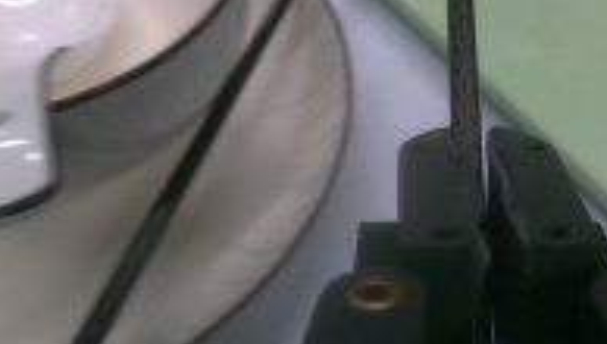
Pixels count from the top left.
Q: Quick one: depth of point column 427, row 167? Reply in plain English.
A: Estimated at 9.3 centimeters.
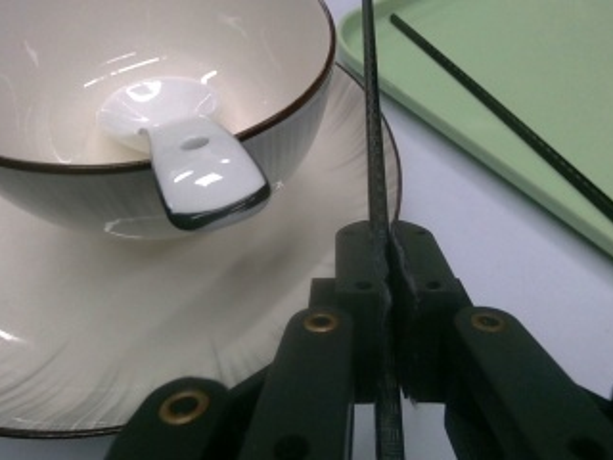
Q: Quick one: depth of the white plate at column 79, row 324? Reply in plain English.
A: Estimated at 14.1 centimeters.
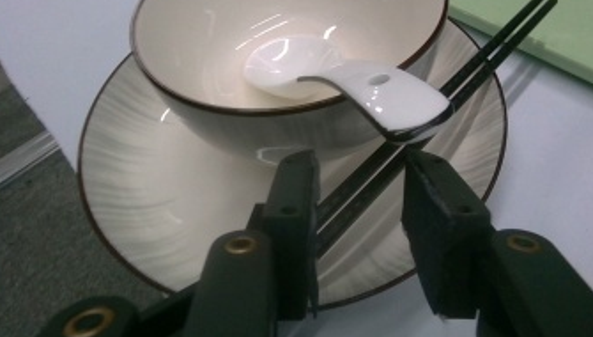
Q: Quick one: depth of the ribbed round plate at column 169, row 211? Reply in plain English.
A: Estimated at 17.2 centimeters.
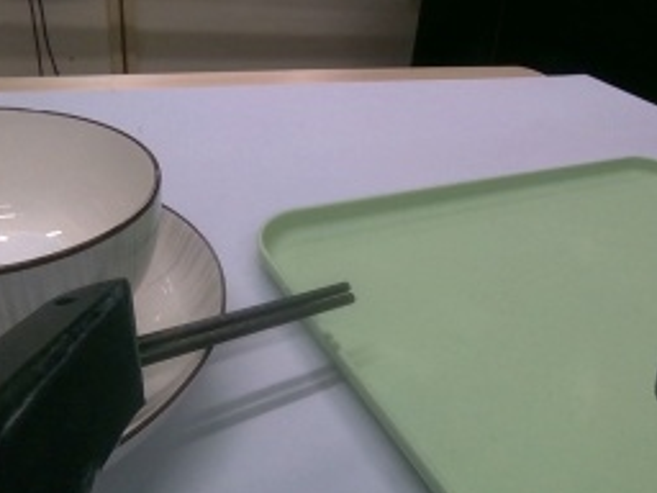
Q: Quick one: depth of point column 281, row 98? Reply in plain English.
A: Estimated at 48.3 centimeters.
